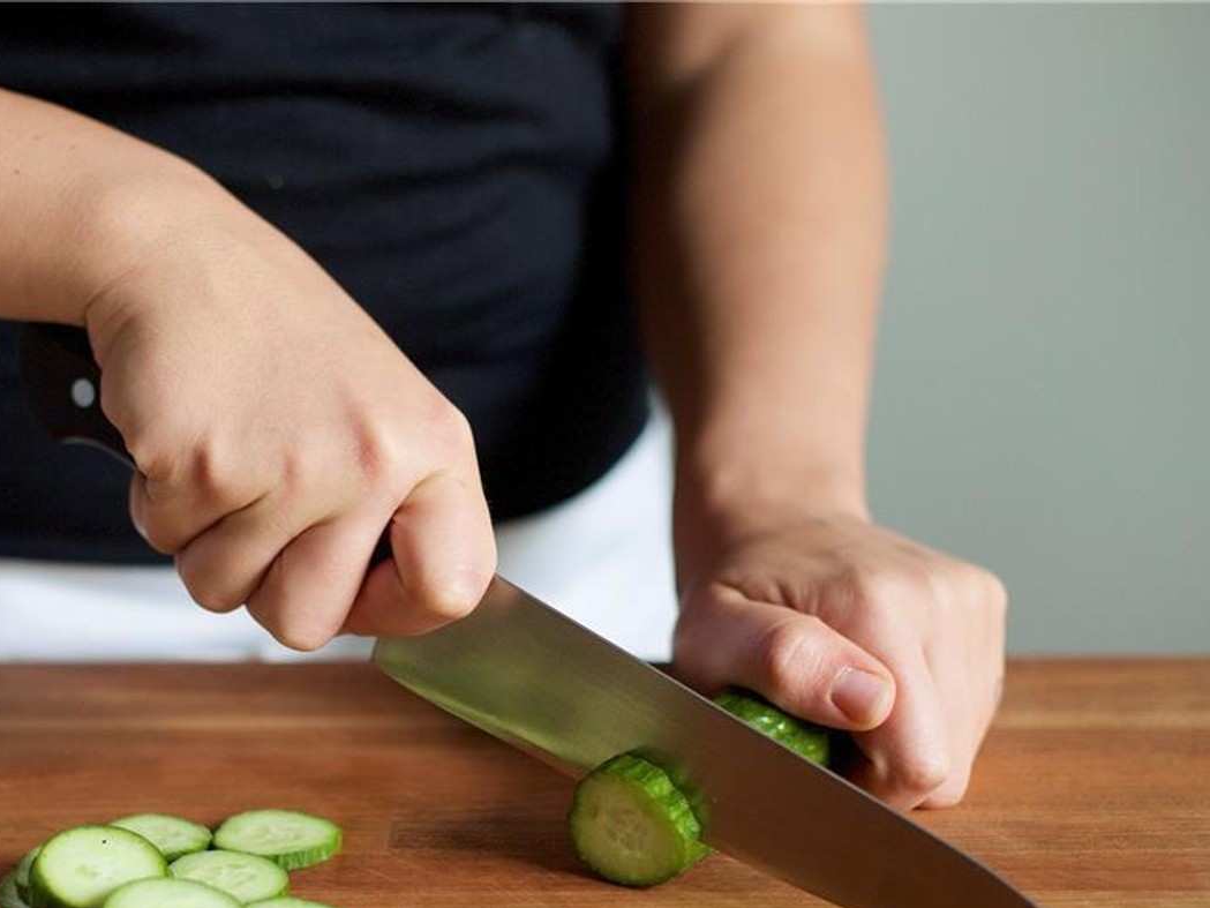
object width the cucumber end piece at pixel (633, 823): 0.037 m
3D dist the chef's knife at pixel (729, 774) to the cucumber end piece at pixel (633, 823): 0.029 m
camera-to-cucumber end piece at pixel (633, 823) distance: 0.758 m
